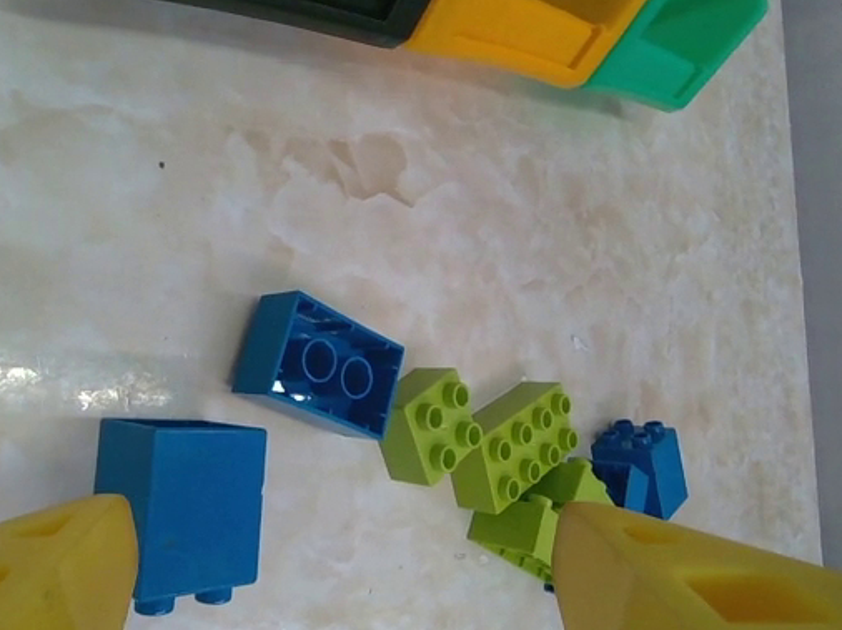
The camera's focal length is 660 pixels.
L/R of the lime brick at (435,429) w.r.t. gripper: right
the tall blue brick at (648,446) lateral offset from jaws: right 14.9 cm
jaw tips to the lime brick at (435,429) forward along the approach axis: 11.1 cm
